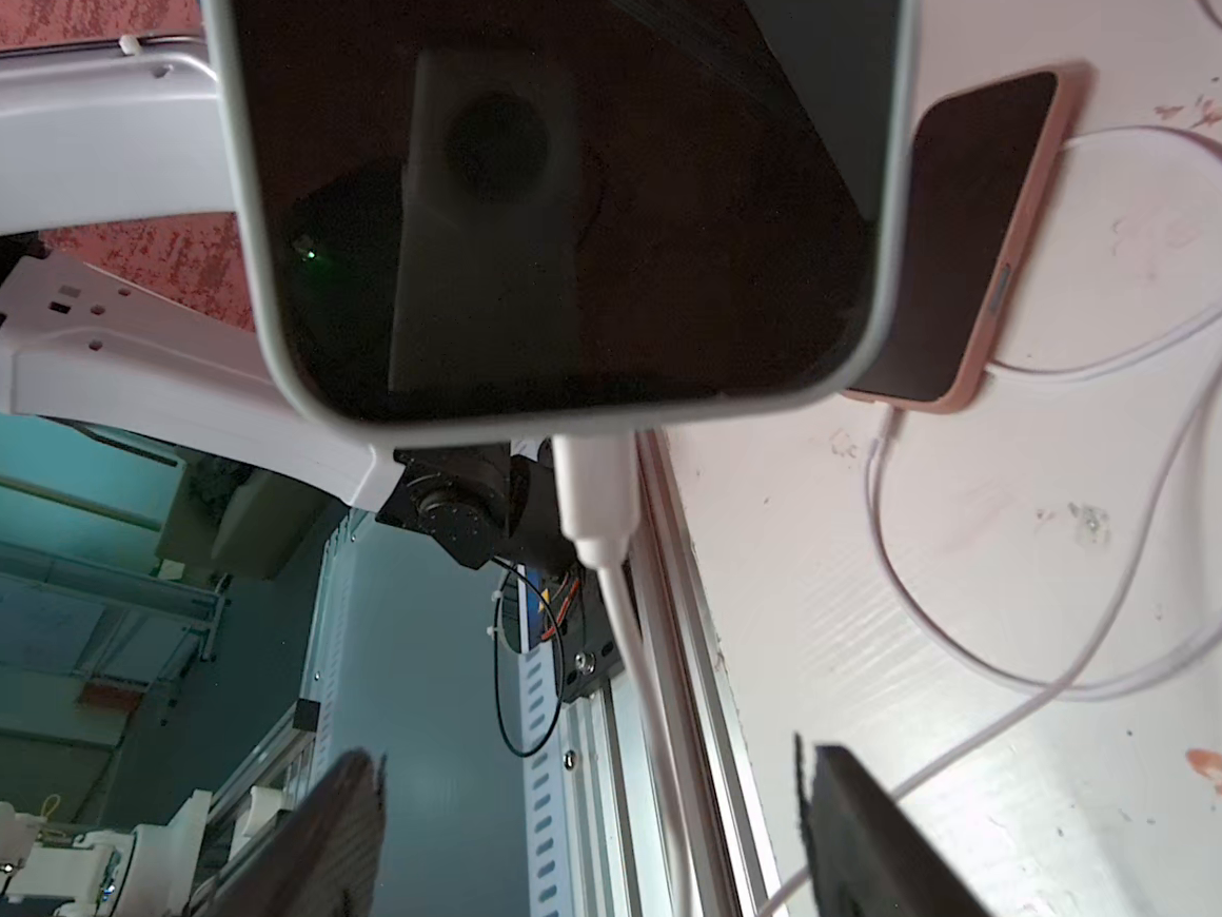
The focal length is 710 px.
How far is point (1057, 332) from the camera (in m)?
0.277
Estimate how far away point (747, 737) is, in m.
0.325
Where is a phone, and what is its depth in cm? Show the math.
Location: (991, 133)
Endpoints: (898, 404), (1009, 77)
Apparent size = sqrt((1009 - 898)**2 + (404 - 77)**2) = 345 px
Physical size ~ 15.0 cm
Distance = focal length * physical size / apparent size = 710 * 15.0 / 345 = 30.9 cm
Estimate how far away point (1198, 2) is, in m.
0.278
